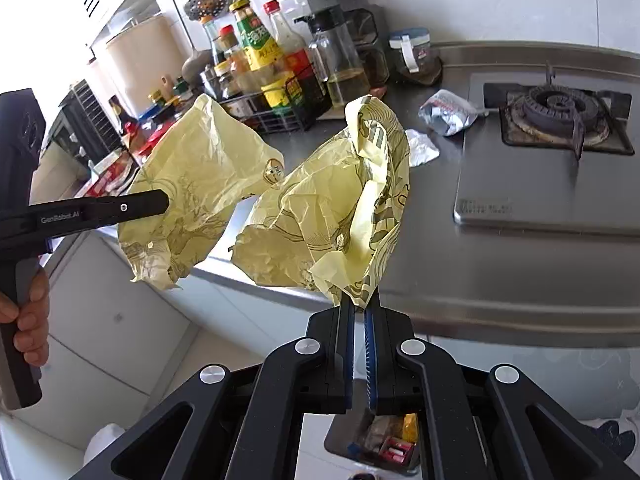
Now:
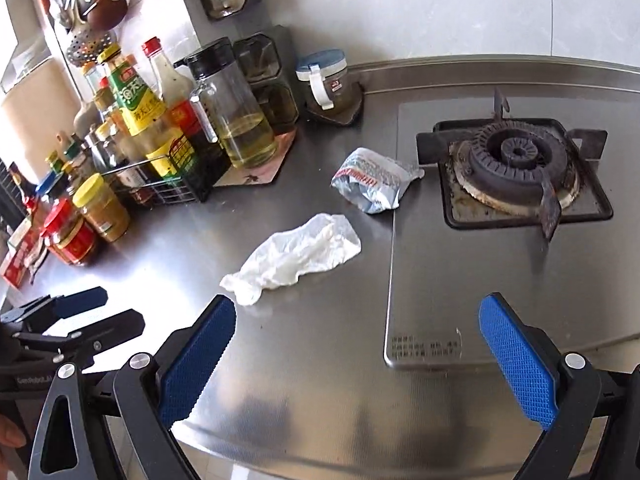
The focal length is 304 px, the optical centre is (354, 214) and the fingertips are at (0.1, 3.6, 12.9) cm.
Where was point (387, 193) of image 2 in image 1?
[460, 117]
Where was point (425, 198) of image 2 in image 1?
[488, 129]
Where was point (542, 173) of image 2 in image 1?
[574, 113]
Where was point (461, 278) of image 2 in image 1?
[513, 173]
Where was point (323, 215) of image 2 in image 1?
[411, 131]
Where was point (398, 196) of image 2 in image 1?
[468, 120]
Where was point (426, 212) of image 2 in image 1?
[489, 136]
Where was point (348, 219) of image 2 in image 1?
[430, 138]
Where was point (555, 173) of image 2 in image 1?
[587, 117]
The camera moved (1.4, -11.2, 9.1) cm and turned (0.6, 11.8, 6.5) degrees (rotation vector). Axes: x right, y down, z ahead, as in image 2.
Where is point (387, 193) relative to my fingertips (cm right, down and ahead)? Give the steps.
Match in image 1: (460, 117)
Lens distortion: too large to triangulate
Estimated depth ≈ 29.2 cm
Right of the camera = (x - centre x) · depth / focal length = (387 - 354) · 29.2 / 304 = 3.2 cm
Down from the camera = (y - centre y) · depth / focal length = (193 - 214) · 29.2 / 304 = -2.0 cm
From the fingertips = (right, down, depth) - fingertips = (3.2, -2.0, 29.2) - (0.1, 3.6, 12.9) = (3.1, -5.6, 16.3) cm
Between the fingers? no
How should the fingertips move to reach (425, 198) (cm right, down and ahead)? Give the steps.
Match in image 1: (488, 129)
Lens distortion: too large to triangulate
Estimated depth ≈ 31.2 cm
Right of the camera = (x - centre x) · depth / focal length = (425 - 354) · 31.2 / 304 = 7.3 cm
Down from the camera = (y - centre y) · depth / focal length = (198 - 214) · 31.2 / 304 = -1.6 cm
From the fingertips = (right, down, depth) - fingertips = (7.3, -1.6, 31.2) - (0.1, 3.6, 12.9) = (7.2, -5.2, 18.3) cm
Between the fingers? no
